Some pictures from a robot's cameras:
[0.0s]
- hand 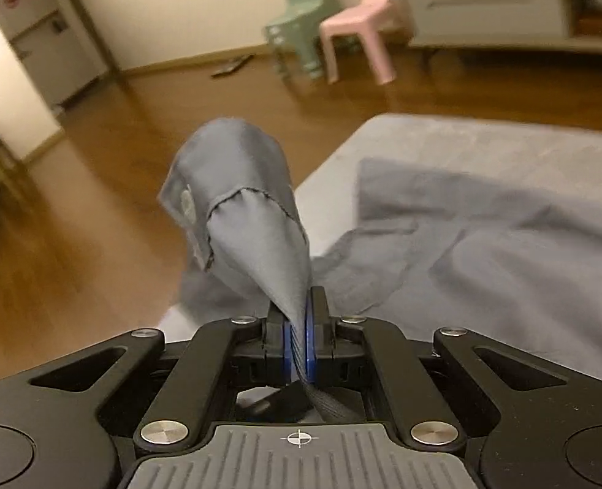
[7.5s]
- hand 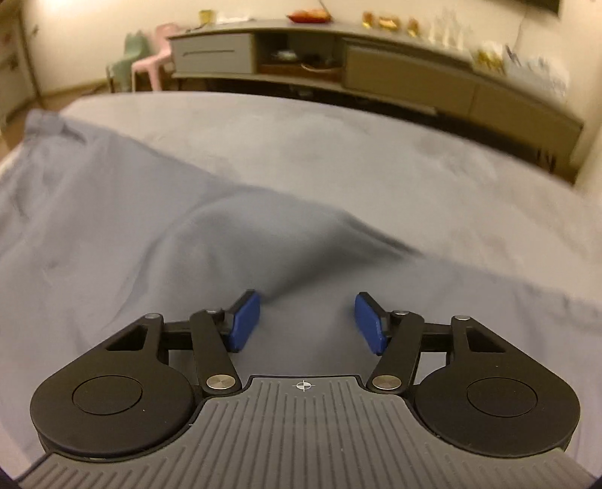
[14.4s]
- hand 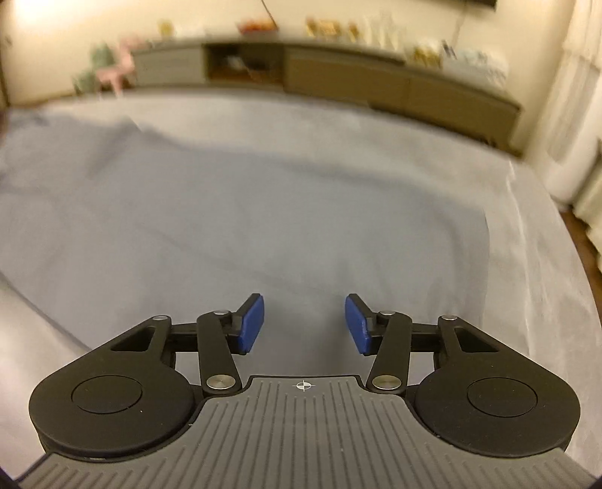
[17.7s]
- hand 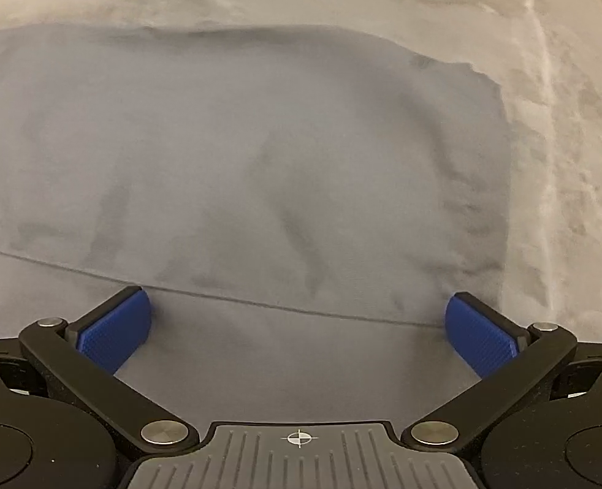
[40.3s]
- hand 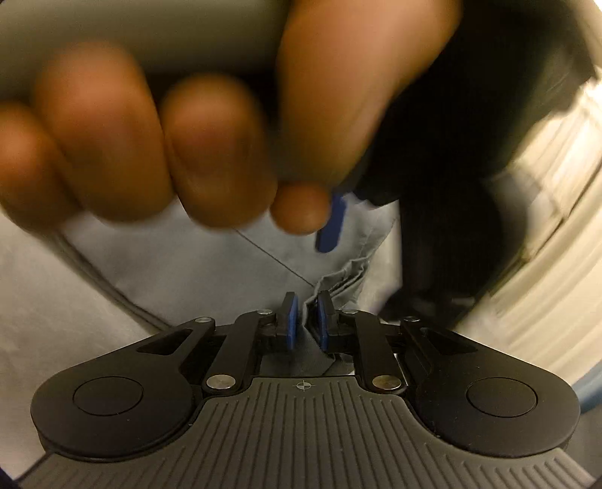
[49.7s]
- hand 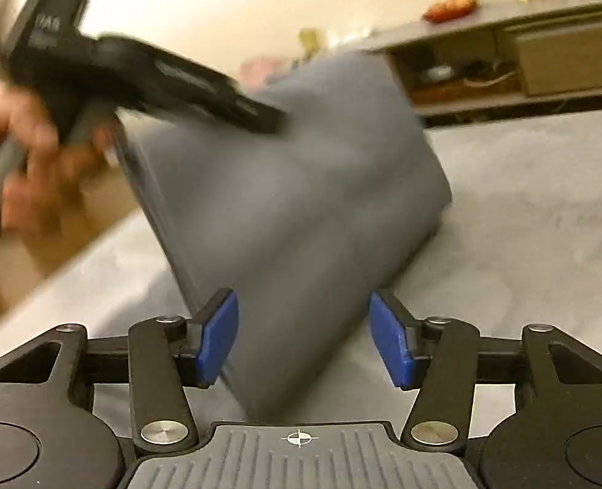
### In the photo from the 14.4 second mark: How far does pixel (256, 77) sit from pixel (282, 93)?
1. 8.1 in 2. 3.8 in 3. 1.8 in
1

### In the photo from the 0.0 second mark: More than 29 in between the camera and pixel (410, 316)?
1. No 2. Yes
1

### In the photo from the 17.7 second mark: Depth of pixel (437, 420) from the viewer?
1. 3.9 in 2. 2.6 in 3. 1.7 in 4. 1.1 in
2

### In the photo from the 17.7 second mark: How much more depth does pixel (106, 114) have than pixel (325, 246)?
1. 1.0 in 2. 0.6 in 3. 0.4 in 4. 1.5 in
4

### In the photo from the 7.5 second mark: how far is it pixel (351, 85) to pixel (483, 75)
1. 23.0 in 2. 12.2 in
1

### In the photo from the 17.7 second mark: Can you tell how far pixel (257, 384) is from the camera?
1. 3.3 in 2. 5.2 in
2

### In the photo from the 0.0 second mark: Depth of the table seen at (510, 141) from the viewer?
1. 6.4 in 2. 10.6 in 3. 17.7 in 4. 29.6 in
3

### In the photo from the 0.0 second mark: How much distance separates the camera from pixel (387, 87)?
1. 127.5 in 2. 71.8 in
2

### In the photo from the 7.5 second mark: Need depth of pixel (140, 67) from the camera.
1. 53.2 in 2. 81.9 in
1

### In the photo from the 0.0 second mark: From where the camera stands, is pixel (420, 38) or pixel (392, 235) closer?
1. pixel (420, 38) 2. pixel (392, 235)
2

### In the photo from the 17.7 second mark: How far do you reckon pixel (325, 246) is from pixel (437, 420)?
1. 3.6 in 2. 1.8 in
1

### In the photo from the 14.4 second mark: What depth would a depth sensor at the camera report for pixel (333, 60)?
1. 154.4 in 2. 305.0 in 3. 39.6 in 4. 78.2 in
3

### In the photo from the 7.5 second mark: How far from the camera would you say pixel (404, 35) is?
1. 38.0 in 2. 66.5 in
1

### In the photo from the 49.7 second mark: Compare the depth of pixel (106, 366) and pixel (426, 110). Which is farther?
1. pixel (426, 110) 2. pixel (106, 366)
1

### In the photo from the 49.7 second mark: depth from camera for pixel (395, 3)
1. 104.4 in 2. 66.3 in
2

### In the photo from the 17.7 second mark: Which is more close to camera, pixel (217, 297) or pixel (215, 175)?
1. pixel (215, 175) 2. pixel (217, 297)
2

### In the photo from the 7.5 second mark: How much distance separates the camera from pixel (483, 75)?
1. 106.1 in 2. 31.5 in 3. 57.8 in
2

